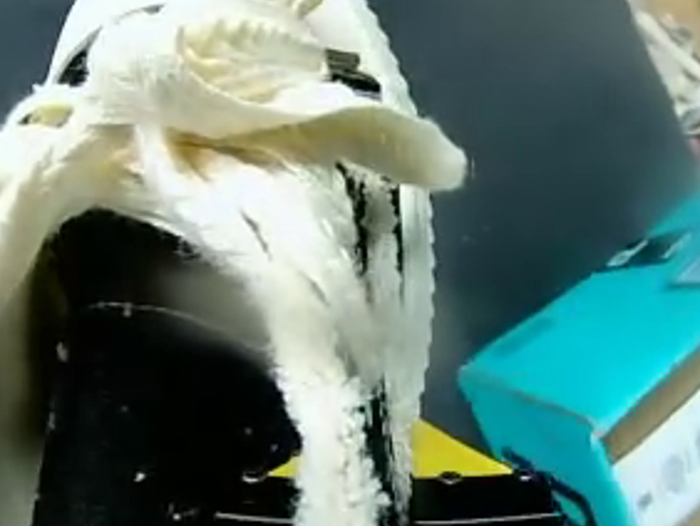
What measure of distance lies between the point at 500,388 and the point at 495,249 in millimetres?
108

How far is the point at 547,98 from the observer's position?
1.173ft

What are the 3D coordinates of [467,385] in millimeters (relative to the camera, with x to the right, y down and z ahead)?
(74, 79, 323)

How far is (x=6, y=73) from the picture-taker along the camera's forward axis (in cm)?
29.4

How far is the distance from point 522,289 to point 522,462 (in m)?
0.12

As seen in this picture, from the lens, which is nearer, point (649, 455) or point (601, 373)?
point (601, 373)

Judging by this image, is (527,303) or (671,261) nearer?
(671,261)

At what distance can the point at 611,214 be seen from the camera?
0.36m

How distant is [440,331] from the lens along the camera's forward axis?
336 mm

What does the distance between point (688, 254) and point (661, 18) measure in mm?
1362

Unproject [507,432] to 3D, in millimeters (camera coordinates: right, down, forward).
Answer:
(91, 101, 288)

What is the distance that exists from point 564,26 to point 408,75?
0.15 meters

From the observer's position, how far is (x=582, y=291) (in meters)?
0.33

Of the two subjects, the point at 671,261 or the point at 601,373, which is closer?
the point at 601,373

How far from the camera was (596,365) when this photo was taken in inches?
8.93

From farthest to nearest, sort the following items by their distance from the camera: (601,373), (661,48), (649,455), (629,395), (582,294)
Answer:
1. (661,48)
2. (649,455)
3. (582,294)
4. (601,373)
5. (629,395)

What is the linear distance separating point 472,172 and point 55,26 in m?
0.31

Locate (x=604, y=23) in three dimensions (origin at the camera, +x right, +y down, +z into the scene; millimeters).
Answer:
(212, -202, 371)

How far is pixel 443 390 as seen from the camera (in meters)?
0.34

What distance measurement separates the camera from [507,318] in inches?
13.56

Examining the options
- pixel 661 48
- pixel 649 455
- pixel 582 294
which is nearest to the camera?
pixel 582 294

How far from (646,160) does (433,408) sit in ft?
0.85

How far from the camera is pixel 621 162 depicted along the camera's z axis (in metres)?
0.37
